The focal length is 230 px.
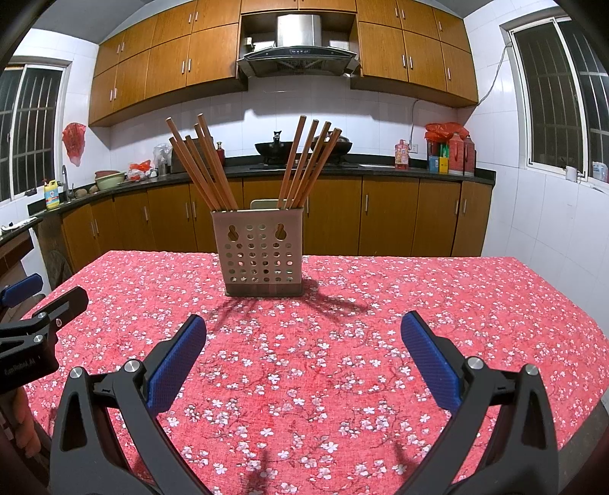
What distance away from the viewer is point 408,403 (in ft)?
0.590

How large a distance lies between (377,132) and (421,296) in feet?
6.165

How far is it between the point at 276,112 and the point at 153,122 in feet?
4.070

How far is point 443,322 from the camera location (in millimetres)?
290

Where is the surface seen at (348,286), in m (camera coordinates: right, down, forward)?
(0.078, 0.068, 0.404)

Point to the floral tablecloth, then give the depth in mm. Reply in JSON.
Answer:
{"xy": [380, 324], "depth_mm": 304}

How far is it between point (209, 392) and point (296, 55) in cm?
180.0

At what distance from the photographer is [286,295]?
1.224 feet

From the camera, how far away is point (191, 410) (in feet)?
0.560

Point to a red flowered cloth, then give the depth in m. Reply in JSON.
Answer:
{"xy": [342, 380], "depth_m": 0.218}

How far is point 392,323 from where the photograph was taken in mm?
304

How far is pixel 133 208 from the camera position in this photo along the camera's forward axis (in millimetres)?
1440

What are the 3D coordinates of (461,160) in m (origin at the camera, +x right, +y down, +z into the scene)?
(1.302, -0.722, 1.532)

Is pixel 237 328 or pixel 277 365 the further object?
pixel 237 328

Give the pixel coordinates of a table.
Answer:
(419, 305)

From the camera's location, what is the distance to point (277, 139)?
1464 mm

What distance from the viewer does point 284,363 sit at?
243mm

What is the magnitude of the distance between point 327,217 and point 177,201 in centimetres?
103.8

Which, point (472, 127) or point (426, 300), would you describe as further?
point (472, 127)

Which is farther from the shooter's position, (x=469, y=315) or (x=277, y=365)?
(x=469, y=315)
